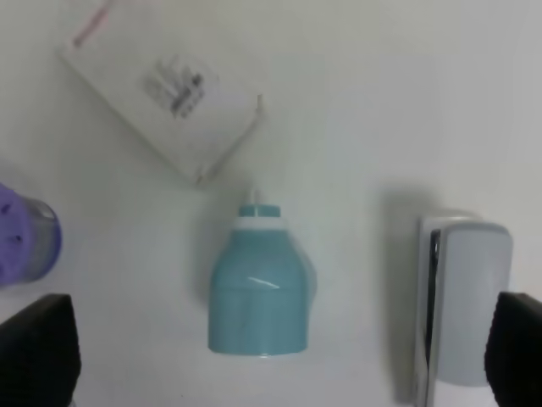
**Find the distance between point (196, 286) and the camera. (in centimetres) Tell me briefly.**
Looking through the camera, point (196, 286) is about 36.8 cm away.

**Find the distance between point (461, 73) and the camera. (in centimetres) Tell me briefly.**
Looking through the camera, point (461, 73) is about 35.0 cm away.

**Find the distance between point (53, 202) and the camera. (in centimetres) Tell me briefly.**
Looking through the camera, point (53, 202) is about 38.6 cm away.

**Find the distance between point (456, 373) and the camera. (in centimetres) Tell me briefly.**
Looking through the camera, point (456, 373) is about 27.7 cm away.

